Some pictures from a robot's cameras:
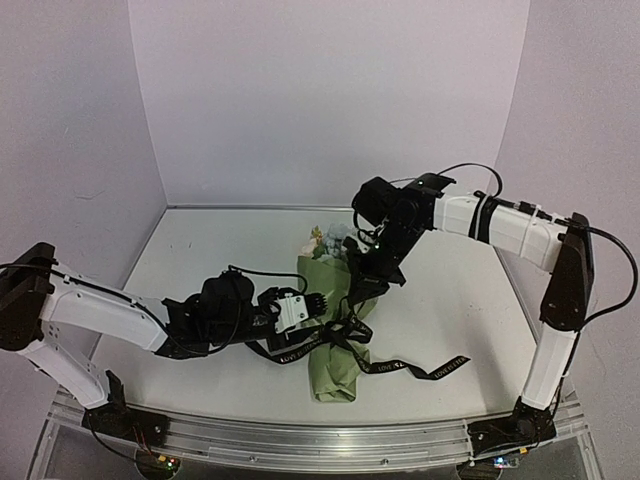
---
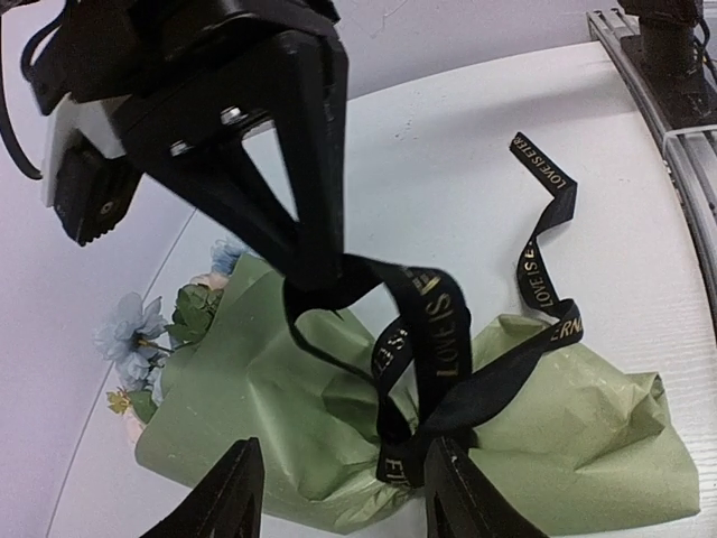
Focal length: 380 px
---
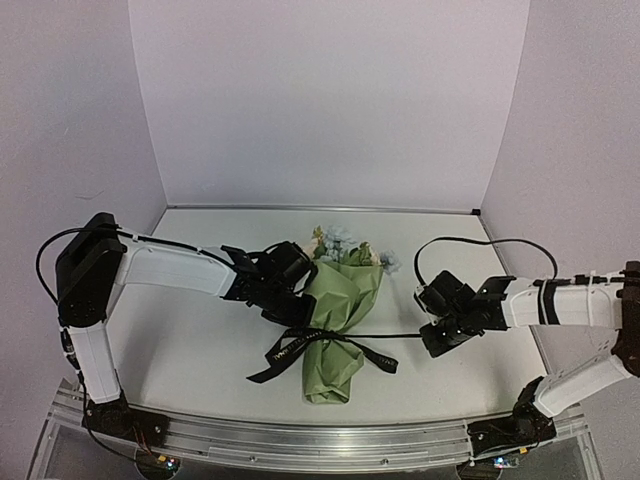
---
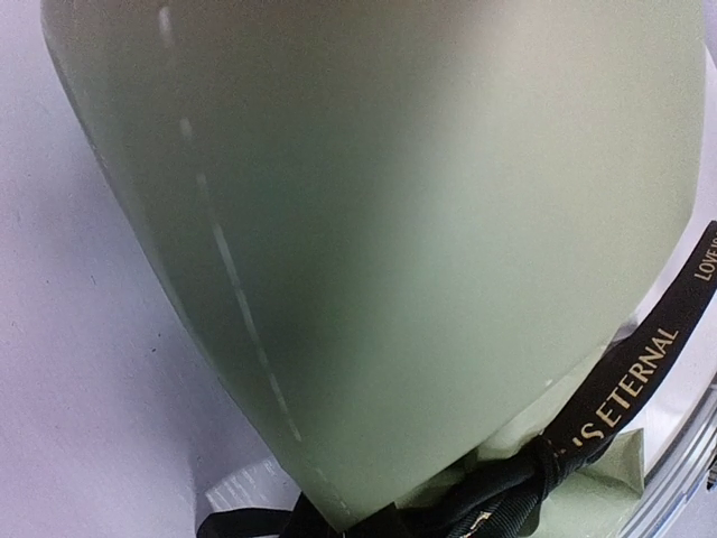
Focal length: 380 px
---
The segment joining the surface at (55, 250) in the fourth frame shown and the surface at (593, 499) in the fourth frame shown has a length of 23.6 cm.
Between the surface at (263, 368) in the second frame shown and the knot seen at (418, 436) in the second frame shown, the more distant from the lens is the surface at (263, 368) in the second frame shown.
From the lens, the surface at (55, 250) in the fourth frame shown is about 11.4 cm away.
